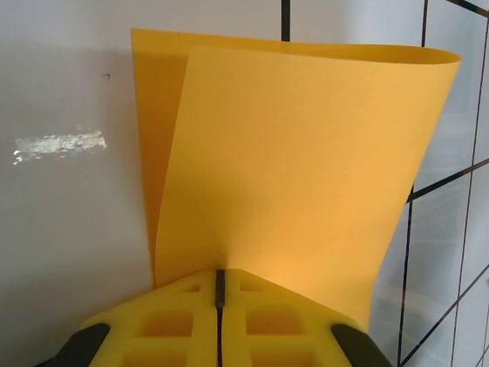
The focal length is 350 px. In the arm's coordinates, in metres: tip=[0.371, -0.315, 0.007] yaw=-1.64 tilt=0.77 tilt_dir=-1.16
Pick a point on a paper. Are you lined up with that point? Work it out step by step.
Paper: pixel (286, 166)
Spot straight below the gripper: (215, 282)
Gap right in the image ≈ 0.016 m
Gap up in the image ≈ 0.032 m
Image right, in the arm's axes = (cos(yaw), sin(yaw)) = (cos(-1.64), sin(-1.64)) = (-0.069, -0.998)
Image up, in the arm's axes = (-sin(yaw), cos(yaw)) = (0.998, -0.069)
Move = gap right × image right + gap up × image up = 0.016 × (-0.069, -0.998) + 0.032 × (0.998, -0.069) = (0.031, -0.018) m
Target = tip + move = (0.371, -0.315) + (0.031, -0.018) = (0.402, -0.333) m
Distance to move = √(0.031² + (-0.018)²) = 0.036 m
Lined up (within 0.02 m)? 0.036 ≥ 0.02, so no
